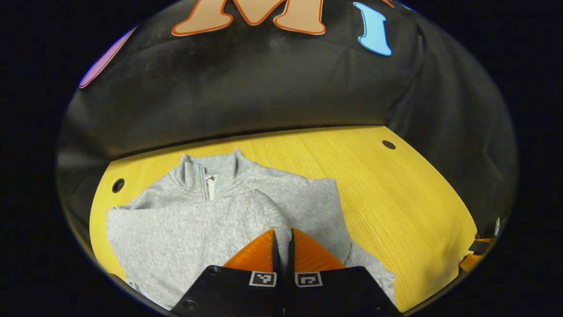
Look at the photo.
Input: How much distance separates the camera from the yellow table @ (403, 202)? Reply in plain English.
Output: Maybe 0.257 m.
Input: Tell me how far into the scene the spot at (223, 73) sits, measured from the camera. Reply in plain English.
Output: 0.274 m, roughly.
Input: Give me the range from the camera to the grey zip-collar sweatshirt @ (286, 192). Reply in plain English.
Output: Roughly 0.253 m.
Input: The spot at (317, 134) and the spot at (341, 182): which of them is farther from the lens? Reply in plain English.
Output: The spot at (317, 134) is the more distant one.
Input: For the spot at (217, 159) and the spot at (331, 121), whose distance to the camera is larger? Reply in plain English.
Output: It's the spot at (331, 121).
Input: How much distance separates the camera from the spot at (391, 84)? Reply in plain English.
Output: Roughly 0.380 m from the viewpoint.
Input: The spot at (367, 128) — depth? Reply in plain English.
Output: I'd say 0.504 m.
